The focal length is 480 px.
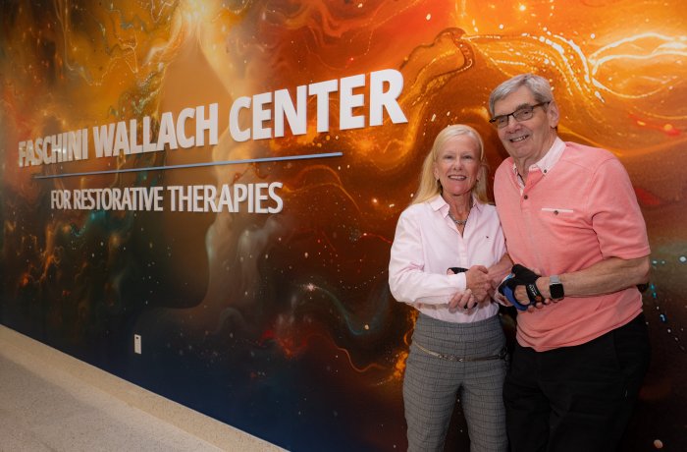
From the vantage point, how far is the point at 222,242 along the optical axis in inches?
114

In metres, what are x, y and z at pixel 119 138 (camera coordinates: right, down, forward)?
(-1.69, -0.66, 3.59)

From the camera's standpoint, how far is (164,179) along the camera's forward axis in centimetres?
328

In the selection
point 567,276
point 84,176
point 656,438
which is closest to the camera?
point 567,276

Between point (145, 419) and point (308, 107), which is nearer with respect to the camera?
point (308, 107)

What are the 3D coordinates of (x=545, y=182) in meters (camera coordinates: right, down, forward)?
(0.59, -0.13, 1.38)

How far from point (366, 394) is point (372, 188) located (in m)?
1.00

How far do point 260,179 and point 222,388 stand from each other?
1.35 meters

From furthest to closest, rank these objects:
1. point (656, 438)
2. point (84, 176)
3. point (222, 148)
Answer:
point (84, 176)
point (222, 148)
point (656, 438)

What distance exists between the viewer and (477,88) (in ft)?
6.15

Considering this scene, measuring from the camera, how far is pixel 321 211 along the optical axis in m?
2.41

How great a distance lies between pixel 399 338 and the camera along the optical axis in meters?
2.16

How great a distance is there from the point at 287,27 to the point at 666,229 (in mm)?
1961

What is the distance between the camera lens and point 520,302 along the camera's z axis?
1.40 m

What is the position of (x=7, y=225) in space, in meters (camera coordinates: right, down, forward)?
(-3.48, -0.01, 4.94)

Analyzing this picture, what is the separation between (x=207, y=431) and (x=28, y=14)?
13.6 feet

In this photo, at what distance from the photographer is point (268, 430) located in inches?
108

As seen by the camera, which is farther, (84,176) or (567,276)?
(84,176)

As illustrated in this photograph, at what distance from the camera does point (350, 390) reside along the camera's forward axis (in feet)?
7.77

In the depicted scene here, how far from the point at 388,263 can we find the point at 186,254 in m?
1.56

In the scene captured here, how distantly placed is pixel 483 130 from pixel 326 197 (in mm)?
855

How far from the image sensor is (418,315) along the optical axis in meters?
1.90
